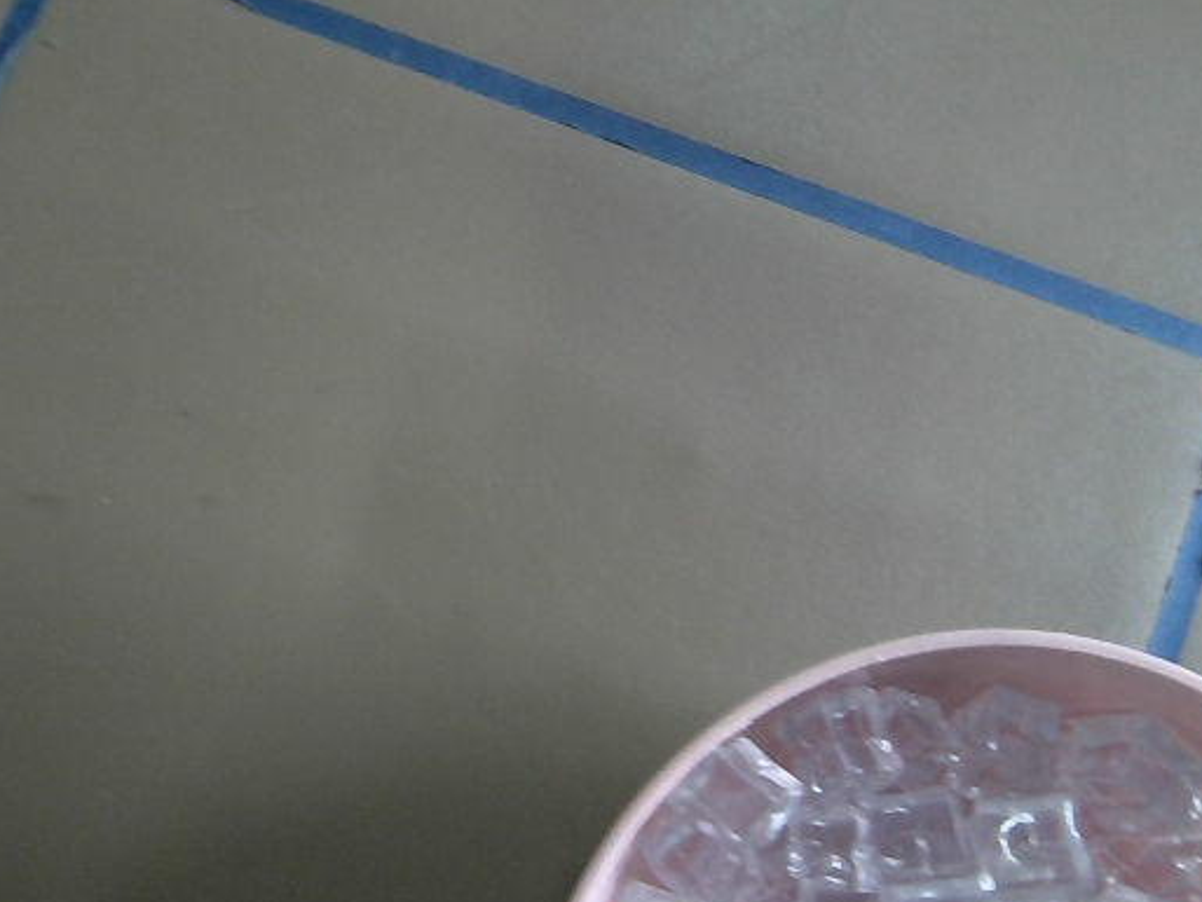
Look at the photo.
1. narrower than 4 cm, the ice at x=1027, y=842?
yes
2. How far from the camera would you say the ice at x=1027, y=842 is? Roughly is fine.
roughly 0.27 m
